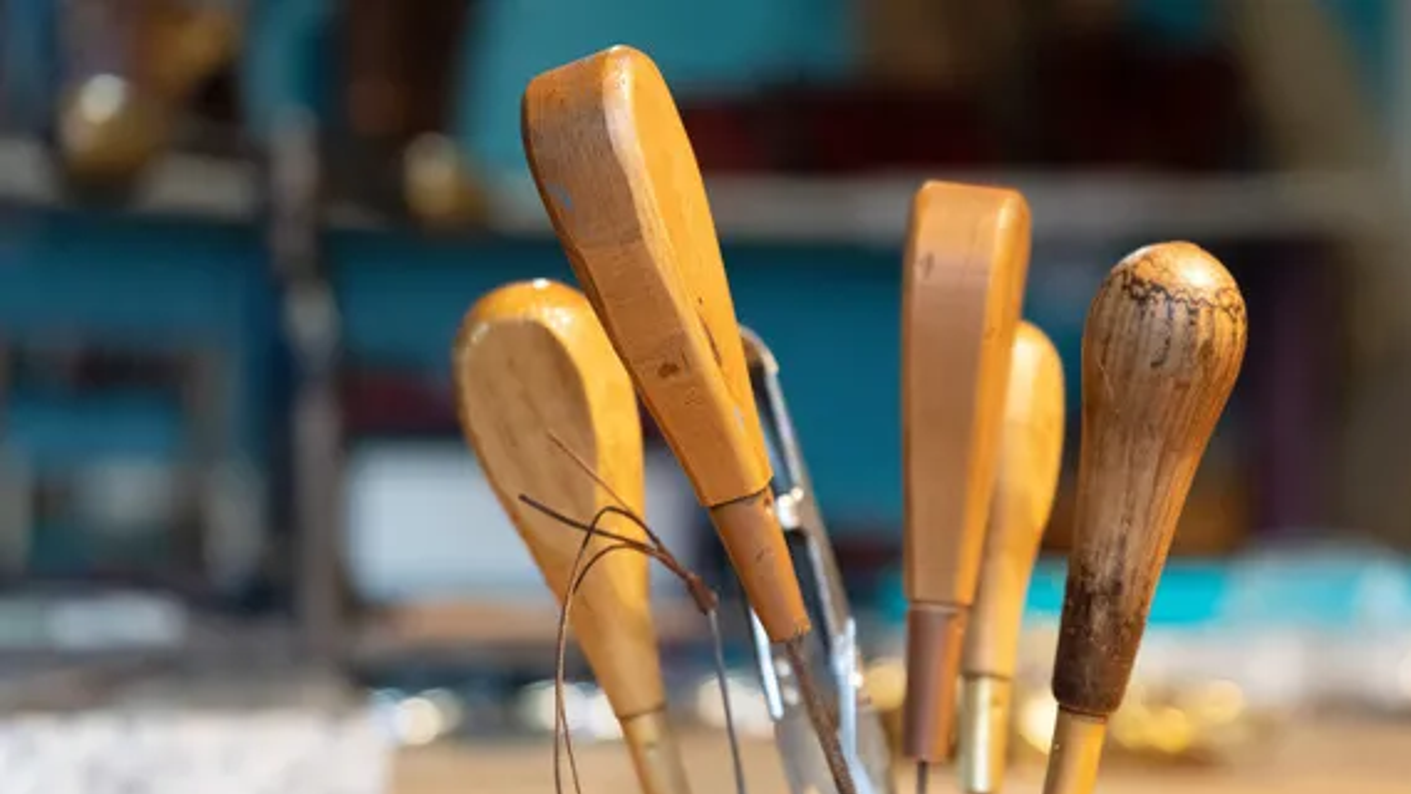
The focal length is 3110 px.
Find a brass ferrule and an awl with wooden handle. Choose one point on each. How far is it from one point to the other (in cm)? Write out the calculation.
Brass ferrule: pixel (933, 678), depth ≈ 59.8 cm
Awl with wooden handle: pixel (670, 323), depth ≈ 53.3 cm
Gap across the image ≈ 7.8 cm
Depth gap = 59.8 - 53.3 = 6.5 cm
Total distance = sqrt(gap across the image^2 + depth gap^2) = sqrt(7.8^2 + 6.5^2) = 10.2 cm
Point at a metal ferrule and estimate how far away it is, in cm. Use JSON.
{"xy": [983, 733], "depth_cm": 61.6}
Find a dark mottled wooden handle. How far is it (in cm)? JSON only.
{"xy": [1139, 452], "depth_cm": 55.8}
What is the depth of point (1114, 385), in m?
0.552
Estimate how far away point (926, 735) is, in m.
0.601
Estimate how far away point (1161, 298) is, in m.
0.542
